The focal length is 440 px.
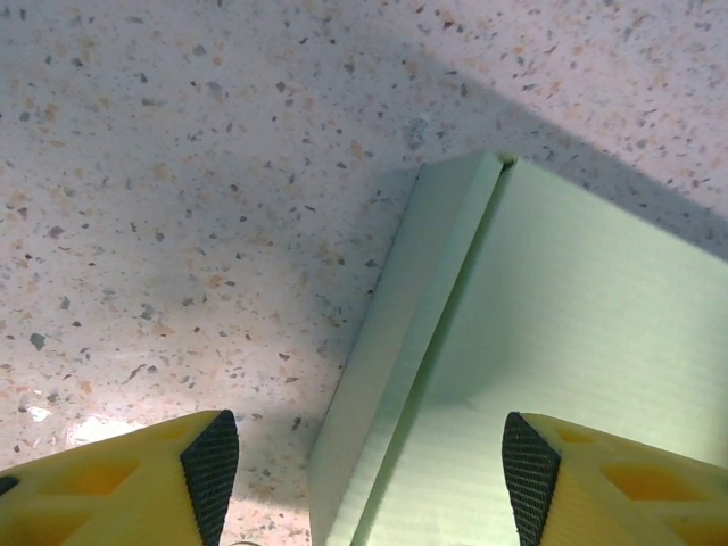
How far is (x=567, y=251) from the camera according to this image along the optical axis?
0.103 metres

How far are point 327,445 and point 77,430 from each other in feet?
0.223

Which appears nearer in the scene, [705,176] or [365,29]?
[365,29]

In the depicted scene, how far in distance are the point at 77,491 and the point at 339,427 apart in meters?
0.066

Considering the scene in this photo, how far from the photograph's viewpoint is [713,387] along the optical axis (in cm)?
12.1

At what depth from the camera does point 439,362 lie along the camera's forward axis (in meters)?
0.098

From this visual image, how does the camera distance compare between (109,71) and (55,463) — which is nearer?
(55,463)

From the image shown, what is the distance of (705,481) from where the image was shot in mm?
62

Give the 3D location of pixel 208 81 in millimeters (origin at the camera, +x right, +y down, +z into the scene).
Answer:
(-40, -50, 114)

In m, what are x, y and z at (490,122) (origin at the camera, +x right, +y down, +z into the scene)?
(0.039, -0.046, 0.136)

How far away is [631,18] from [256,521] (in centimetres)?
20.0

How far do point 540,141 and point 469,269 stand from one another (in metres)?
0.068

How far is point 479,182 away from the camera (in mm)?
97

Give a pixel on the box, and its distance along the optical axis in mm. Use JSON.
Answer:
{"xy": [557, 364], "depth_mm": 106}

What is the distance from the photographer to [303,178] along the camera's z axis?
0.124m

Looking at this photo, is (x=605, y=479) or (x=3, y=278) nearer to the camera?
(x=605, y=479)

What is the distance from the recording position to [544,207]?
10.0 cm

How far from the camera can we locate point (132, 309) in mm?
118
